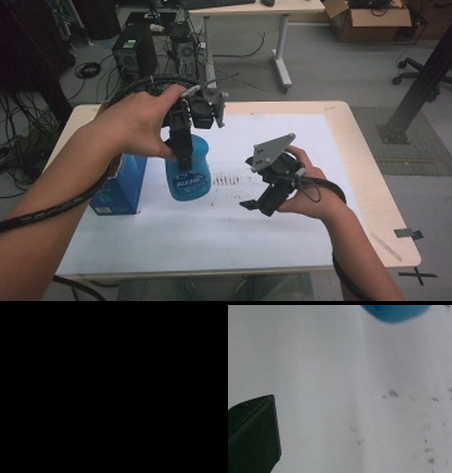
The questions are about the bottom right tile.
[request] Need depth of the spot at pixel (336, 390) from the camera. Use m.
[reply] about 0.271 meters
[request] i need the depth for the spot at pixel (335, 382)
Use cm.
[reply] about 27.5 centimeters
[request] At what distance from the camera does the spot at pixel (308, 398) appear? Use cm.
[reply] about 26.7 centimeters
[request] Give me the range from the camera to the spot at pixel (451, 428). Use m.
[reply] about 0.254 meters
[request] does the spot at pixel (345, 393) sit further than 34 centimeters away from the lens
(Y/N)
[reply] N
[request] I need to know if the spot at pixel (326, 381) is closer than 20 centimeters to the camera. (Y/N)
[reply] N
